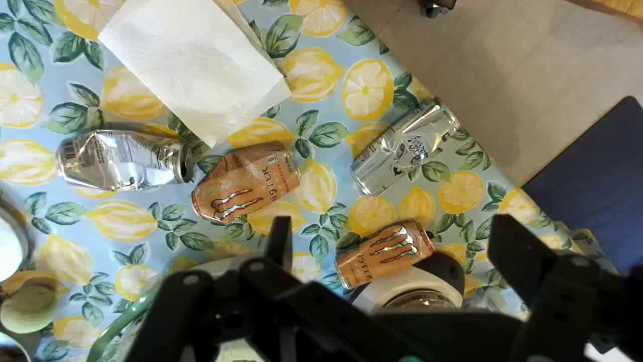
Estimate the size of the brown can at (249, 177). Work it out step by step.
Actual span ≈ 14.7 cm
Edges: (192, 203), (293, 159)
Apparent span = √((293 - 192)² + (203 - 159)²) = 110 px
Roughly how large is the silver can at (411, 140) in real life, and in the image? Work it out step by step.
Actual span ≈ 15.4 cm
Edges: (355, 181), (451, 112)
Apparent span = √((451 - 355)² + (181 - 112)²) = 118 px
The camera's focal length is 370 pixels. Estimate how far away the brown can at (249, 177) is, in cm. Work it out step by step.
Depth = focal length × actual span / apparent span = 370 × 14.7 / 110 = 49.4 cm
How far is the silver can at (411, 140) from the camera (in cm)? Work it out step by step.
Depth = focal length × actual span / apparent span = 370 × 15.4 / 118 = 48.3 cm
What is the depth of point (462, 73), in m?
1.302
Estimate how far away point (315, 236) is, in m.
0.593
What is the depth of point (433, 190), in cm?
58.3
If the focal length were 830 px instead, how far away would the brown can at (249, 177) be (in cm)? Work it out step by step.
Depth = focal length × actual span / apparent span = 830 × 14.7 / 110 = 110.9 cm
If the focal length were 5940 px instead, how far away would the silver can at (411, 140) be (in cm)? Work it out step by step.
Depth = focal length × actual span / apparent span = 5940 × 15.4 / 118 = 775.2 cm
